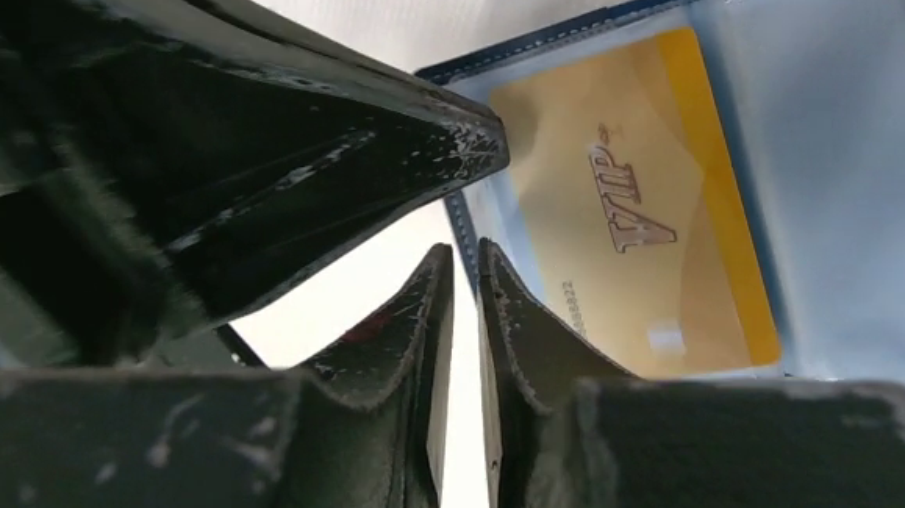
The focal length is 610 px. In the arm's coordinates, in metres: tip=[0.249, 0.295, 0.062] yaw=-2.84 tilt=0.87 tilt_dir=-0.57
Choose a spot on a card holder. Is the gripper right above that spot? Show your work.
Card holder: at (841, 50)
Where the gripper would land: (523, 228)
Error right in the picture ≈ 0.069 m
Error up in the picture ≈ 0.051 m
Picture right, in the arm's axes = (cos(yaw), sin(yaw)) = (cos(-2.84), sin(-2.84)) = (-0.955, -0.297)
Picture up, in the arm's axes = (-sin(yaw), cos(yaw)) = (0.297, -0.955)
Move = error right × picture right + error up × picture up = 0.069 × (-0.955, -0.297) + 0.051 × (0.297, -0.955) = (-0.051, -0.069) m
Target = tip + move = (0.249, 0.295) + (-0.051, -0.069) = (0.198, 0.226) m
Length of the move = √((-0.051)² + (-0.069)²) = 0.086 m
Lined up (within 0.02 m)? 0.086 ≥ 0.02, so no
